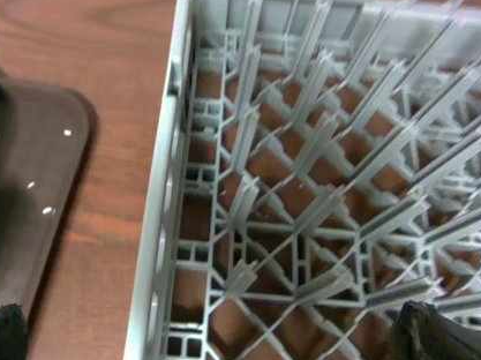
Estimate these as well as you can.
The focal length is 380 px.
Seen from the wrist camera, the brown tray near (1, 212) is offset from the fingertips by 165 millimeters left.
